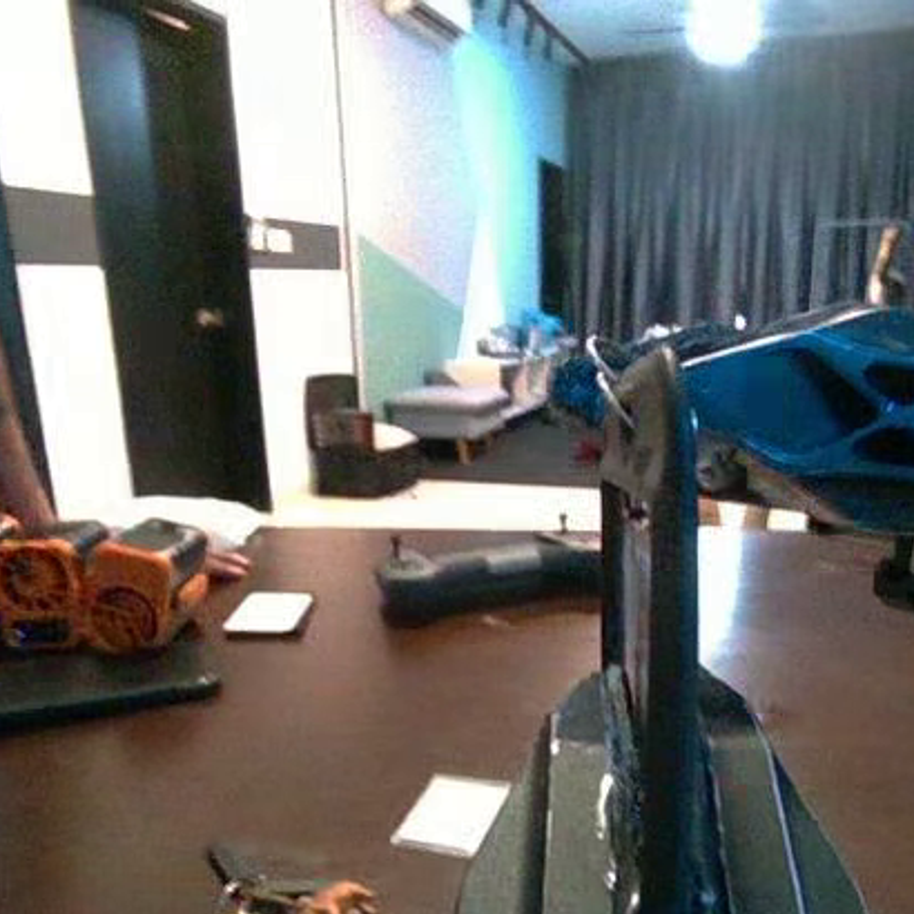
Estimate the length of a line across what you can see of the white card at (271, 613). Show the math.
True span: about 5.5 cm
Opposite edges: (235, 613), (306, 613)
Span in the image = 306 - 235 = 71 px
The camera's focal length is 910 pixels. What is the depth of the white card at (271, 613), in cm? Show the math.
Depth = focal length * true span / span in the image = 910 * 5.5 / 71 = 70.5 cm
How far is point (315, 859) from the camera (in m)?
0.410
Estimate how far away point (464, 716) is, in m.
0.553
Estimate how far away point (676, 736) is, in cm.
7.0
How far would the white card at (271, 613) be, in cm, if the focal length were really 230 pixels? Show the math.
Depth = focal length * true span / span in the image = 230 * 5.5 / 71 = 17.8 cm
